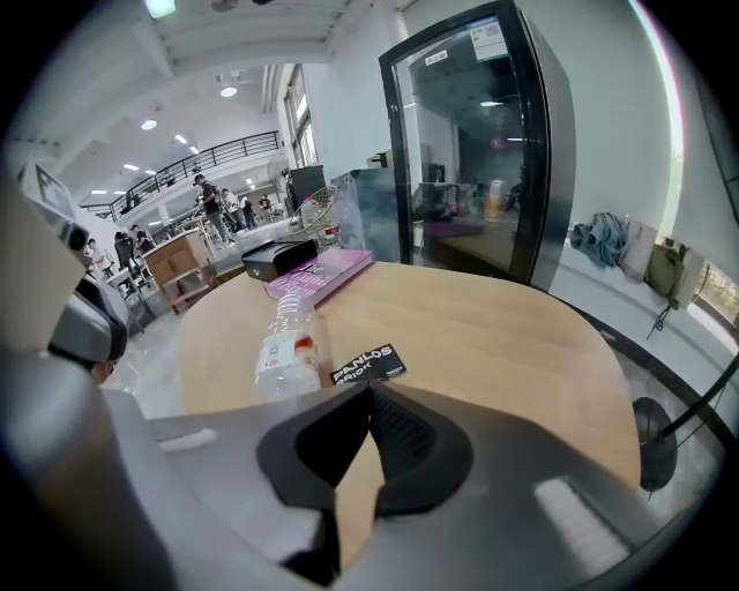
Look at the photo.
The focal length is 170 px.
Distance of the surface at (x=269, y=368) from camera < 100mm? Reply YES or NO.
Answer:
NO.
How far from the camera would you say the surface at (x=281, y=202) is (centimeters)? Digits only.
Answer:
453.5
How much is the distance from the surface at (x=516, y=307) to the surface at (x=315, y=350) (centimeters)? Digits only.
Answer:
31.7
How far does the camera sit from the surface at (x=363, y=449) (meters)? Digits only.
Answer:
0.128
